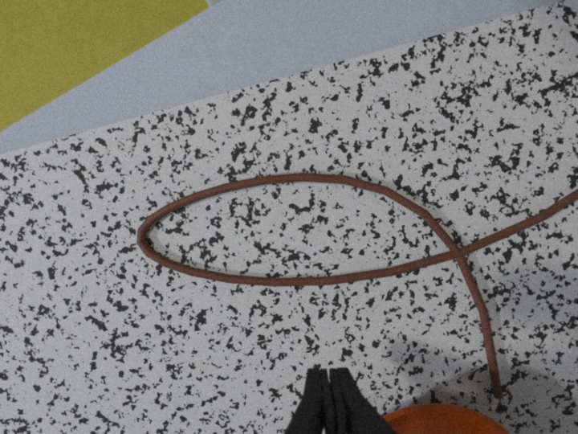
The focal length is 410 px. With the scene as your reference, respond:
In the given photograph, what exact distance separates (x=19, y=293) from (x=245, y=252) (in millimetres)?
129

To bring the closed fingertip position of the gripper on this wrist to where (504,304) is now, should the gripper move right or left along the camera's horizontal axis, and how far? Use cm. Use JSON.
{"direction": "right", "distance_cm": 10.8}

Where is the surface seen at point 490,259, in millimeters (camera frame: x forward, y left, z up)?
(228, -113, -24)

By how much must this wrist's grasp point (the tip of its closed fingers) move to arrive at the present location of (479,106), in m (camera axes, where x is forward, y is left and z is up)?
(0.085, -0.090, 0.115)

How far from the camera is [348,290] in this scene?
0.230 meters

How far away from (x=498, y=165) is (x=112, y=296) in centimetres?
22.6

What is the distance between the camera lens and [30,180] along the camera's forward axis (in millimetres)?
224

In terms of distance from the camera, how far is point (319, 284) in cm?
22.5

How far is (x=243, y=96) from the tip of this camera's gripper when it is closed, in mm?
151

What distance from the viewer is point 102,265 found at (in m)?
0.228

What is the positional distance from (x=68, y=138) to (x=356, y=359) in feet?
0.659

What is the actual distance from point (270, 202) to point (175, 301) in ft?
0.254

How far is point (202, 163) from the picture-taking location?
22.3 centimetres

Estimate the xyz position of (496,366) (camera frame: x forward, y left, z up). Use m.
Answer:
(0.229, -0.116, -0.083)

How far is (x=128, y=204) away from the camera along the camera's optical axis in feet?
0.739

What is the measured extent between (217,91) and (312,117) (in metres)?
0.054

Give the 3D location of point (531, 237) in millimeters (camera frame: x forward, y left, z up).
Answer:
(227, -134, -11)

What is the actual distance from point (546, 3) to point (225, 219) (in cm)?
20.7

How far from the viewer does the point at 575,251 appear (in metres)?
0.228

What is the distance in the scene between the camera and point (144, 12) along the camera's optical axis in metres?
0.961

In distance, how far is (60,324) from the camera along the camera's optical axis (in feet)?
0.758
